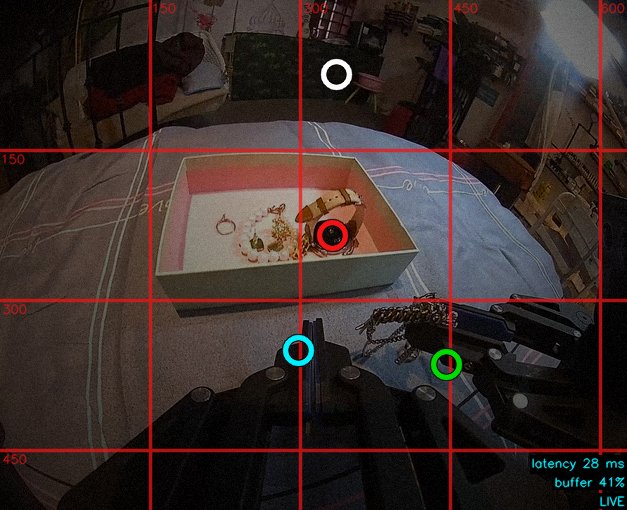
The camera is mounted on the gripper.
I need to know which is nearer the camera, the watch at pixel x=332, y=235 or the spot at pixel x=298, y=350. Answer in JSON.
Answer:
{"answer": "spot at pixel x=298, y=350"}
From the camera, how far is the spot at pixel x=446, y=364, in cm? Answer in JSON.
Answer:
{"answer_cm": 9.4}
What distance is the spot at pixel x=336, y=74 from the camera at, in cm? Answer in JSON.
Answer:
{"answer_cm": 212.0}
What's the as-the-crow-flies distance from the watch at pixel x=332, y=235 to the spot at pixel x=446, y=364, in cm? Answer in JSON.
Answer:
{"answer_cm": 16.7}
